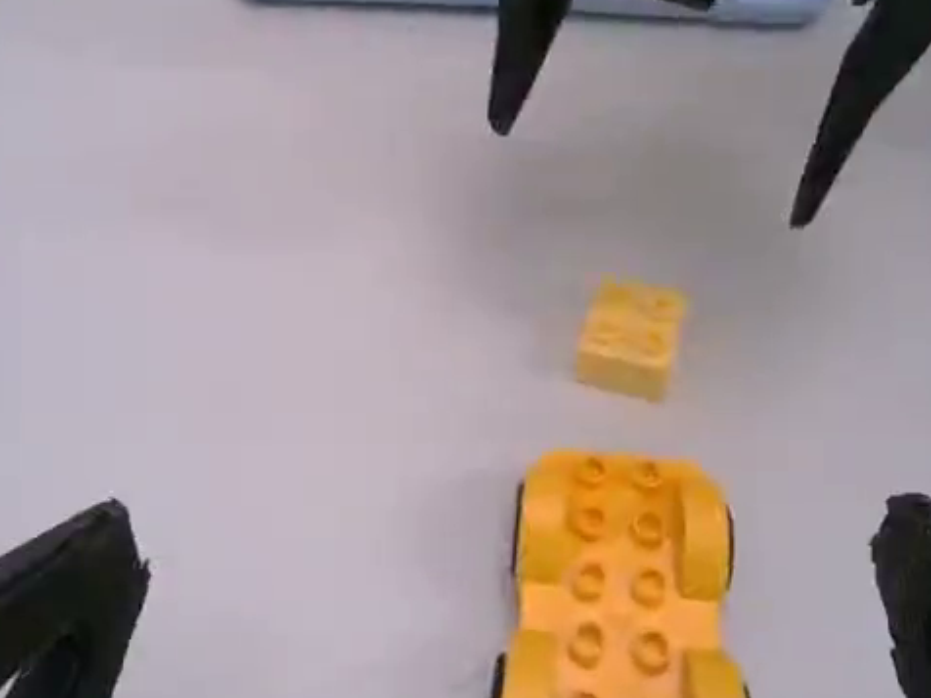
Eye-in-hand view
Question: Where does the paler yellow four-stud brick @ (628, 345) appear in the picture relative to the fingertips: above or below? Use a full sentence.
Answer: In the picture, the paler yellow four-stud brick @ (628, 345) is above the fingertips.

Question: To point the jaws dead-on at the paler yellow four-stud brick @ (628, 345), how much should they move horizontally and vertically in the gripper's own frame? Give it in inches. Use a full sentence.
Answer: In the tool frame, pointing the fingers straight at the paler yellow four-stud brick @ (628, 345) calls for a shift of 1.6 inches to the right and 2.6 inches down.

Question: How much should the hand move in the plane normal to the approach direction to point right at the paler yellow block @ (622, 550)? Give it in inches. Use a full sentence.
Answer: To line the gripper up with the paler yellow block @ (622, 550) in its own frame, it should move 1.2 inches to the right and 3.5 inches down.

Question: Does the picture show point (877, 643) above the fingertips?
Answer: No.

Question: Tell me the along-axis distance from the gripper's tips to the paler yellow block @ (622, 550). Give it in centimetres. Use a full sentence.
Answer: The remaining forward travel before the fingers are even with the paler yellow block @ (622, 550) is 8.2 centimetres.

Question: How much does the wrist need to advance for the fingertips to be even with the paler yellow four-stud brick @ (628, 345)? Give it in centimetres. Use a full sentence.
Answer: The forward offset of the paler yellow four-stud brick @ (628, 345) from the gripper's fingertips along the gripper's pointing direction is 15.1 centimetres.

